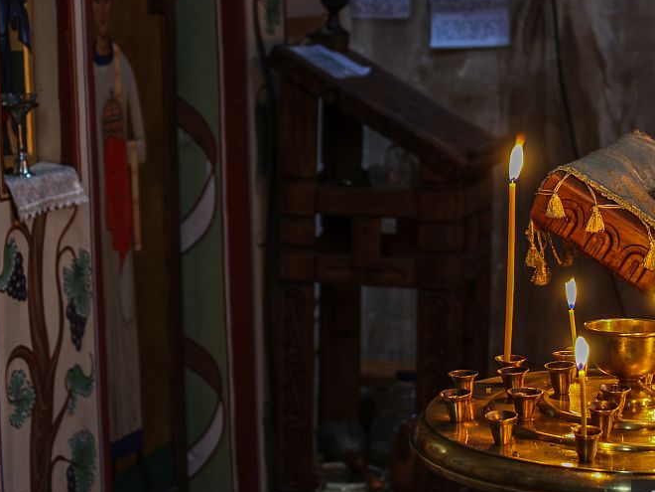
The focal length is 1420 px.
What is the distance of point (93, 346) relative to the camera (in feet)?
12.4

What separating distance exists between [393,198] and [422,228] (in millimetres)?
128

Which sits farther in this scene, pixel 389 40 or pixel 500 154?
pixel 389 40

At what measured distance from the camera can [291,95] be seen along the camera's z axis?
449 centimetres

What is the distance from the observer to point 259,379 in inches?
186

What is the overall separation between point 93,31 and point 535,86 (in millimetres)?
2571

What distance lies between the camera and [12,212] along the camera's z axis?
3.33m

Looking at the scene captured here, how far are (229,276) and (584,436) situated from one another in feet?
8.59

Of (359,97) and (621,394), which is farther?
(359,97)

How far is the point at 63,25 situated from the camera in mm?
3558

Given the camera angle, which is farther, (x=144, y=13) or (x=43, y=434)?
(x=144, y=13)

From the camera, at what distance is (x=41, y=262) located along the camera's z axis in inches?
137

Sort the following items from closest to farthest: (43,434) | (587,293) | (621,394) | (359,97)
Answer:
(621,394)
(43,434)
(359,97)
(587,293)

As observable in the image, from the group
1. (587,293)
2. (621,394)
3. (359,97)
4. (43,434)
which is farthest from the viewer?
(587,293)

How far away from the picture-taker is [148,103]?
174 inches

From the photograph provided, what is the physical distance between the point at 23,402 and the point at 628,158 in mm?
1541

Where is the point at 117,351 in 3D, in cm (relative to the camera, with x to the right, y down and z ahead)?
(-63, 32, 430)

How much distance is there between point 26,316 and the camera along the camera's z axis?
3412 mm

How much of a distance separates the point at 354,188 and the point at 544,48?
1955 mm

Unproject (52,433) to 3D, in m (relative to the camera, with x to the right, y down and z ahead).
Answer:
(-0.68, 0.47, 3.56)

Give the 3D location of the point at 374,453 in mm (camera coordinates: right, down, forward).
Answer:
(161, 706, 4861)

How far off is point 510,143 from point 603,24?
40.1 inches

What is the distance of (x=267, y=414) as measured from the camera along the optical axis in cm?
480
